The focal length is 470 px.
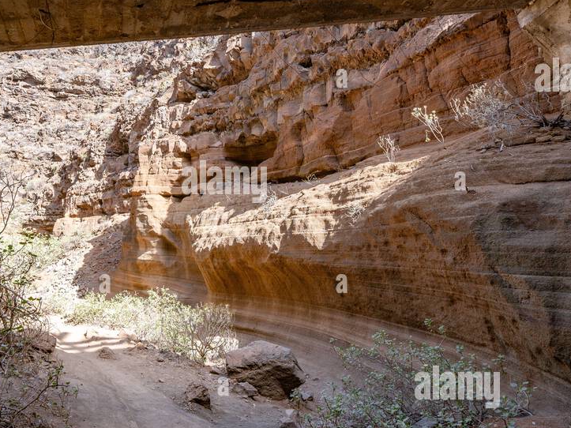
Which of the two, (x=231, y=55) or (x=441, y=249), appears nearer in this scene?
(x=441, y=249)

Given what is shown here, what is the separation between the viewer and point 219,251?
11743 mm

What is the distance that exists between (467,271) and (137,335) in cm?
659

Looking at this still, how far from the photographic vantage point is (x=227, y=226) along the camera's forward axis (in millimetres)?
11776

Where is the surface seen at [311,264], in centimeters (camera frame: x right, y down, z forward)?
(45, 99, 926)

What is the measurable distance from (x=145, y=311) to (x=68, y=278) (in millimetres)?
7683

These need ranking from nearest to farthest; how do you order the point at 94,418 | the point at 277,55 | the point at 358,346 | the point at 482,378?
the point at 94,418
the point at 482,378
the point at 358,346
the point at 277,55

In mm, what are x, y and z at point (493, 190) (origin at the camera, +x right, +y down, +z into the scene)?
(2485, -280, 6128)

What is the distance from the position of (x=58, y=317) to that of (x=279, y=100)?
8536 millimetres

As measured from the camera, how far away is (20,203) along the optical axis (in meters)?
18.6

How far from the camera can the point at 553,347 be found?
16.3 ft

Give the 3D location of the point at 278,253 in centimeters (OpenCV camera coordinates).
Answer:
(-21, 85, 999)

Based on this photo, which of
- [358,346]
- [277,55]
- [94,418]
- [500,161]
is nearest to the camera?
[94,418]

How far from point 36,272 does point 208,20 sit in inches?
611

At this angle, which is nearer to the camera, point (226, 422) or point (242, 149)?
point (226, 422)

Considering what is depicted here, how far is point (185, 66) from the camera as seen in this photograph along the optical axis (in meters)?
17.6

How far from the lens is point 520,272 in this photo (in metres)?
5.42

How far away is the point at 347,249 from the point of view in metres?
8.44

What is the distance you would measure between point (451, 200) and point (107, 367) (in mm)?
5401

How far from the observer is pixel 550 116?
24.1 ft

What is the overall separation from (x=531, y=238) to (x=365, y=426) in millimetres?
2707

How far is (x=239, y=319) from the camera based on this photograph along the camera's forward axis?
11.6 metres

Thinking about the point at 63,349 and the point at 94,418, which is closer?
the point at 94,418
